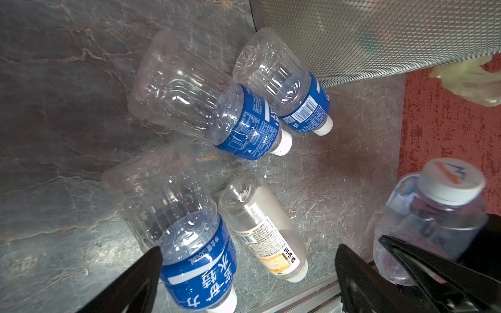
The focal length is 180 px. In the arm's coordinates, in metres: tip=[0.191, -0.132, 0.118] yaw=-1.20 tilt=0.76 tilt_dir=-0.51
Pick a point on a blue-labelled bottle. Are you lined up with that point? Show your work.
Blue-labelled bottle: at (195, 260)
Spot straight below the gripper: (207, 225)
Gap right in the image ≈ -0.011 m
Gap up in the image ≈ -0.022 m
Image right, in the arm's axes = (cos(yaw), sin(yaw)) = (cos(-1.20), sin(-1.20)) = (0.362, -0.932)
Image up, in the arm's axes = (-sin(yaw), cos(yaw)) = (0.932, 0.362)
Move = gap right · image right + gap up · image up = -0.011 · (0.362, -0.932) + (-0.022) · (0.932, 0.362) = (-0.024, 0.002) m
New position = tip + move = (0.191, -0.132) + (-0.024, 0.002) = (0.167, -0.130) m
Distance to move = √((-0.024)² + 0.002²) = 0.024 m
Lined up (within 0.02 m)? 0.024 ≥ 0.02, so no
